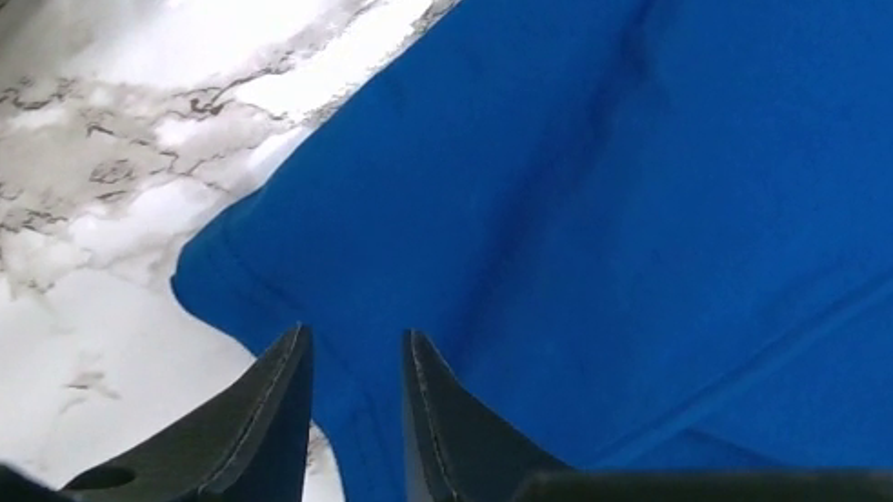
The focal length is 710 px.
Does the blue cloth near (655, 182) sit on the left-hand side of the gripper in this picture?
no
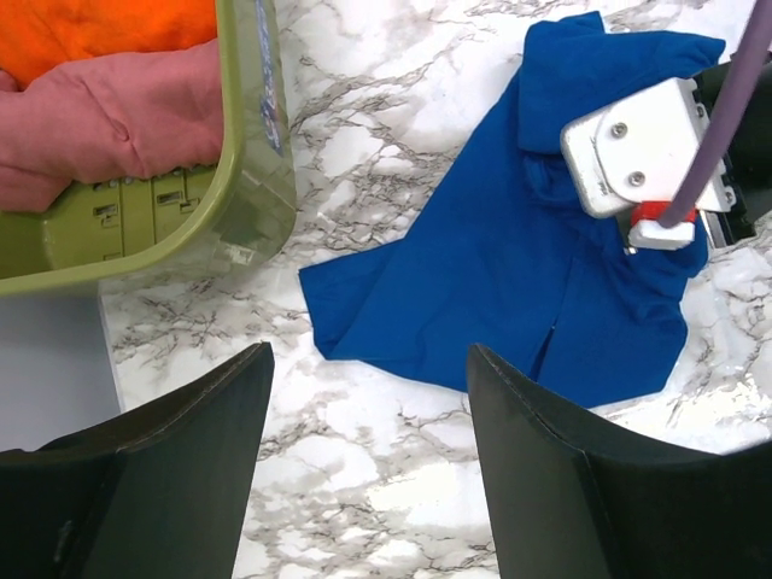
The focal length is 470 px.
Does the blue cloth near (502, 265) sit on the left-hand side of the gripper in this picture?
no
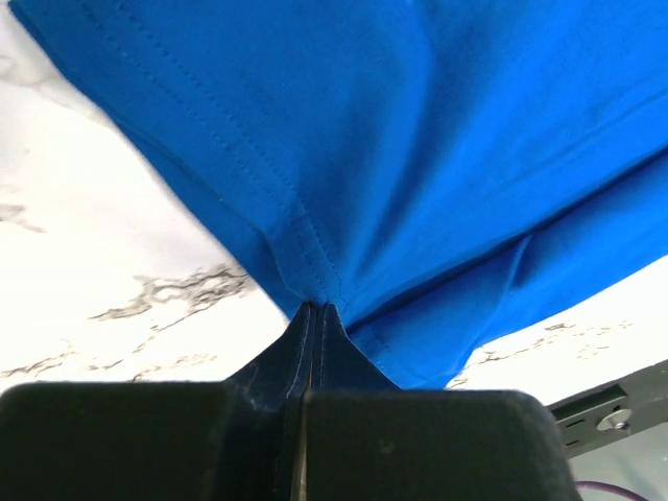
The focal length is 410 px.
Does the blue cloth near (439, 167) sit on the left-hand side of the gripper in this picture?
no
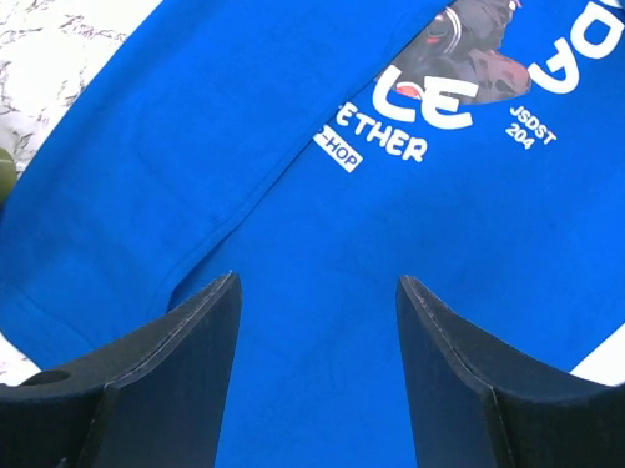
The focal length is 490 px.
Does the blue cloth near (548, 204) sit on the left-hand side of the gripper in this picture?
no
